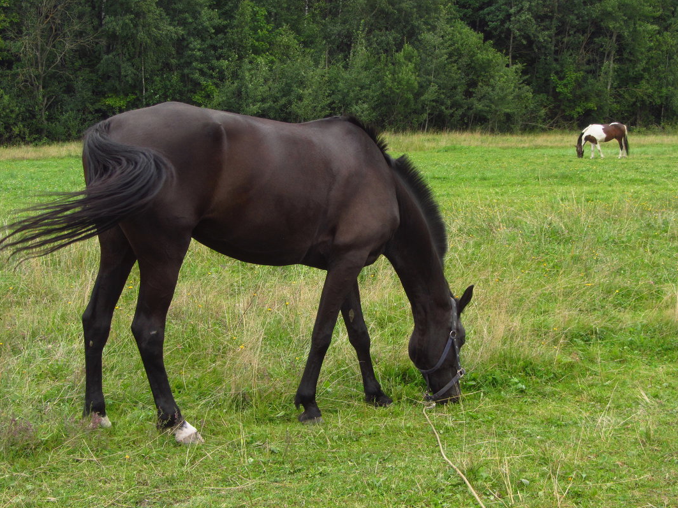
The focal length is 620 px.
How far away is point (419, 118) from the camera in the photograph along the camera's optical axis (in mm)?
41851

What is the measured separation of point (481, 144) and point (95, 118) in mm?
22795

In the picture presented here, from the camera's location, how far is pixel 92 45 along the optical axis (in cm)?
3574

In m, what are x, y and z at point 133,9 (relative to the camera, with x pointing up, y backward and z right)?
(13.55, -34.05, -11.36)

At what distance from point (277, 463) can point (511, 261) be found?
536 centimetres

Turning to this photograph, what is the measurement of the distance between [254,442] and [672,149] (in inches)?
1131

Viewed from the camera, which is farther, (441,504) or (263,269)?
(263,269)

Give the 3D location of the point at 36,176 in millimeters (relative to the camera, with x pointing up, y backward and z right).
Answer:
(2334, -18460, -9088)

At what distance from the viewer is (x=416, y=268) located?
4.85 meters

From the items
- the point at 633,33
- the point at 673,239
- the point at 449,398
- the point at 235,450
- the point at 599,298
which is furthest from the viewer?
the point at 633,33

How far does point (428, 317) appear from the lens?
16.1 ft

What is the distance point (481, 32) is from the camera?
5376cm

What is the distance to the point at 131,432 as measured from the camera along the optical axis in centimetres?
406

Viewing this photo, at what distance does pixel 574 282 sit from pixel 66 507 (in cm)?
601

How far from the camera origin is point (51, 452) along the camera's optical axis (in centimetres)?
363

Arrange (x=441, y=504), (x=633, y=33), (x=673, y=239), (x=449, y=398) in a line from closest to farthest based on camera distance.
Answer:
(x=441, y=504) → (x=449, y=398) → (x=673, y=239) → (x=633, y=33)

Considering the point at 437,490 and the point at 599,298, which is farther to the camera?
the point at 599,298

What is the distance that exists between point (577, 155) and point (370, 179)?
75.9 ft

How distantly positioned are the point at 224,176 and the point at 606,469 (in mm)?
2905

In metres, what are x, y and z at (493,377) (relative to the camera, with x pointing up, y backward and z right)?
(-1.04, -5.20, 1.30)

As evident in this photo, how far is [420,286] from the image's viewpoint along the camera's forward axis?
4.89 m

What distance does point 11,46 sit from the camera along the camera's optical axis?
1323 inches
